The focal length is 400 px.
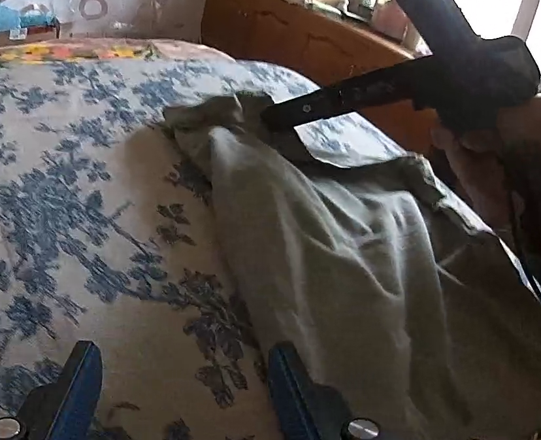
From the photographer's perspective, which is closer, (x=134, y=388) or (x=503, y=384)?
(x=134, y=388)

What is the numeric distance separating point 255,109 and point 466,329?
0.626 feet

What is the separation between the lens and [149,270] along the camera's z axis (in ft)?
0.585

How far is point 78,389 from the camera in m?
0.083

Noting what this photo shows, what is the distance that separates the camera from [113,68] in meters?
0.358

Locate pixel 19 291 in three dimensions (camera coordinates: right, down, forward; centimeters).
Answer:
(-10.4, 2.9, 14.4)

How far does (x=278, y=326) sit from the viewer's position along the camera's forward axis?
0.522ft

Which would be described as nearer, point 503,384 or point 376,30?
point 503,384

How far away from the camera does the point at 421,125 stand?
4.359 ft

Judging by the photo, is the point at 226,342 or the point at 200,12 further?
the point at 200,12

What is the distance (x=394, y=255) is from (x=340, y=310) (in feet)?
0.186

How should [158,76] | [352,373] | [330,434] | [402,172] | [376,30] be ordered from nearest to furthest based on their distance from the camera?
1. [330,434]
2. [352,373]
3. [402,172]
4. [158,76]
5. [376,30]

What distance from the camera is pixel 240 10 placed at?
1812 mm

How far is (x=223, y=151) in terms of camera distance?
0.750 ft

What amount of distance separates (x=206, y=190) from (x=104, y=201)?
6.2 centimetres

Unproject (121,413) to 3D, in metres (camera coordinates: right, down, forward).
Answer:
(-0.050, 0.067, 0.122)

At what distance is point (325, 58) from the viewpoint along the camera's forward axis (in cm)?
155.7

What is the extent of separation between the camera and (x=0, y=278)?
0.475 ft

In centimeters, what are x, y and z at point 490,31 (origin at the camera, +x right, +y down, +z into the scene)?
(99.8, -81.4, 143.9)

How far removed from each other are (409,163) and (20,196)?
27.9 cm

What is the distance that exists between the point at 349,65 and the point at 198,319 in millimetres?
1509

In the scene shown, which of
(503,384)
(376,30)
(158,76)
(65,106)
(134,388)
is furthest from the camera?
(376,30)

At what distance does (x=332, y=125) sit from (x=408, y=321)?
0.248m
